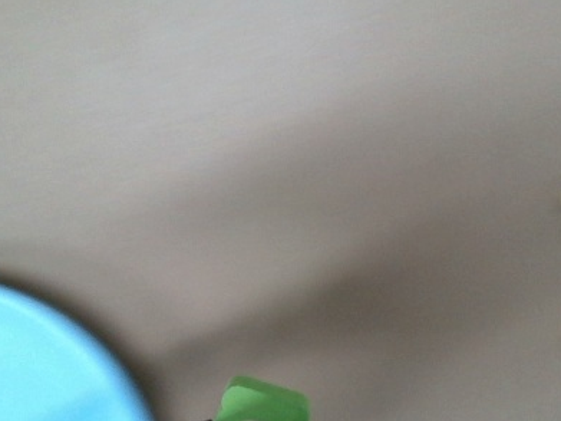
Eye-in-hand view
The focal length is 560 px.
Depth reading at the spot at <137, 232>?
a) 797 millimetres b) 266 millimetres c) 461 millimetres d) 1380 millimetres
b

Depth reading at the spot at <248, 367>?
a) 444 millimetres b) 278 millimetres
b

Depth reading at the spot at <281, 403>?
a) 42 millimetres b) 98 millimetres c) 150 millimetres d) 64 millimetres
c

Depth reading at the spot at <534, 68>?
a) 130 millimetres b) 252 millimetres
b

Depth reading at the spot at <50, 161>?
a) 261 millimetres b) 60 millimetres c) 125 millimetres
a

